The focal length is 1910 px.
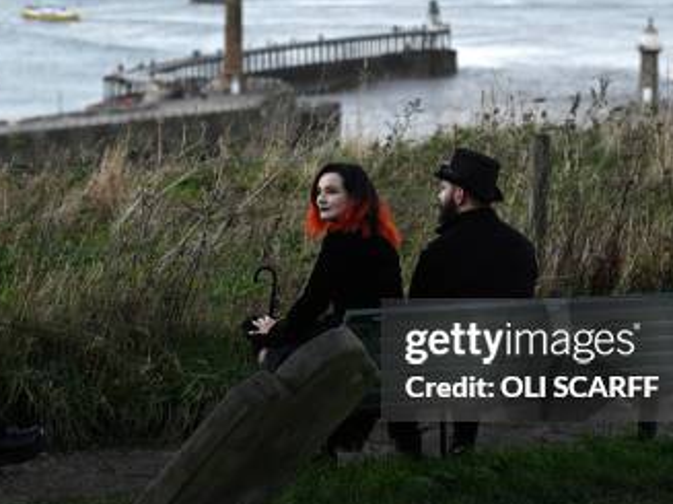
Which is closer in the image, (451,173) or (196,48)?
(451,173)

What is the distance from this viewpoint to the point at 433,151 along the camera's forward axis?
15208 millimetres

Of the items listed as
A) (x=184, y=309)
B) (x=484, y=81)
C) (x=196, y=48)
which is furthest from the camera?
(x=196, y=48)

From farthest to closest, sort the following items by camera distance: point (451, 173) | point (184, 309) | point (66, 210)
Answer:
point (66, 210)
point (184, 309)
point (451, 173)

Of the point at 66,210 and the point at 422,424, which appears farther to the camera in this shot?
the point at 66,210

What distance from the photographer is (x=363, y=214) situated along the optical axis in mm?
7073

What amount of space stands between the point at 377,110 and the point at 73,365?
36.0m

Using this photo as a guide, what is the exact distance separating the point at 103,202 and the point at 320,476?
5172mm

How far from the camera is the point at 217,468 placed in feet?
19.5

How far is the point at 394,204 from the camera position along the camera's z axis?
1196cm

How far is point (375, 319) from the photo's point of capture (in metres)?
7.11

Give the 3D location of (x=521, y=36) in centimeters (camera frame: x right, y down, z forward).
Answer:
(695, -812, 7182)

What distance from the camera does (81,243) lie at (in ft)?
33.5

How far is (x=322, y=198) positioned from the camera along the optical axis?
704 centimetres

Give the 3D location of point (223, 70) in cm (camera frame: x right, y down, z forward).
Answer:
(-243, -390, 4092)

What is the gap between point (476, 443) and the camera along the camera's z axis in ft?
26.2

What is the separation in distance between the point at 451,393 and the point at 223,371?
150cm

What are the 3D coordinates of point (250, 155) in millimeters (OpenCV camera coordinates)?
(-666, -745, 14664)

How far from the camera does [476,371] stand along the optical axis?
7.39 m

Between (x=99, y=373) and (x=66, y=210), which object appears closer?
(x=99, y=373)

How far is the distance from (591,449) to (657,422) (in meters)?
0.74

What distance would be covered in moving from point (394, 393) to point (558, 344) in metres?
0.70

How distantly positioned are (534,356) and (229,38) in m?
33.2
